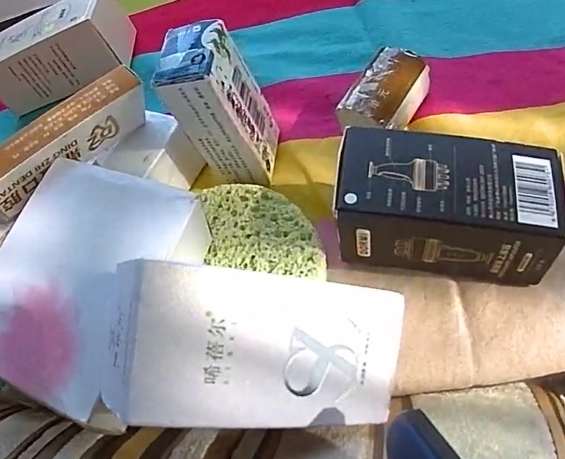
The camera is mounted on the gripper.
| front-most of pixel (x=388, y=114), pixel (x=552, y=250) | pixel (x=552, y=250) |
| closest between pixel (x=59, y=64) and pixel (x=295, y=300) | pixel (x=295, y=300) |
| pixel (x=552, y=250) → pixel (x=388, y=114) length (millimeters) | 88 |
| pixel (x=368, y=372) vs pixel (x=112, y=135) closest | pixel (x=368, y=372) |
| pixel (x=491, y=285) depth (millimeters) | 174 |
